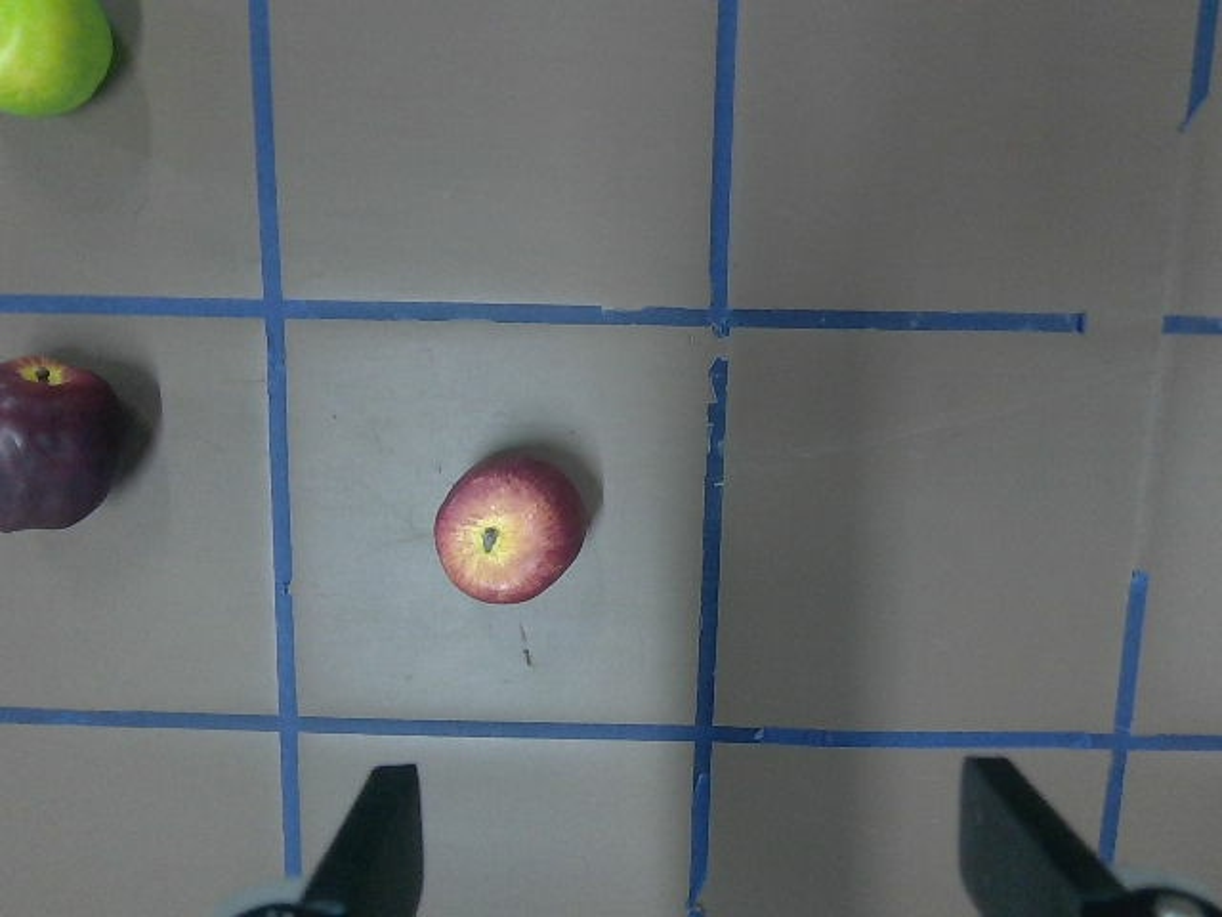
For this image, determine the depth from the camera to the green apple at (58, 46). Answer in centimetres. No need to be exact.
approximately 42 centimetres
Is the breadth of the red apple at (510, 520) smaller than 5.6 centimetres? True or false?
false
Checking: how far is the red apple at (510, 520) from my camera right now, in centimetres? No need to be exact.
approximately 43 centimetres
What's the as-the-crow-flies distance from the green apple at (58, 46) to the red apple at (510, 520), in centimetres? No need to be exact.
approximately 31 centimetres
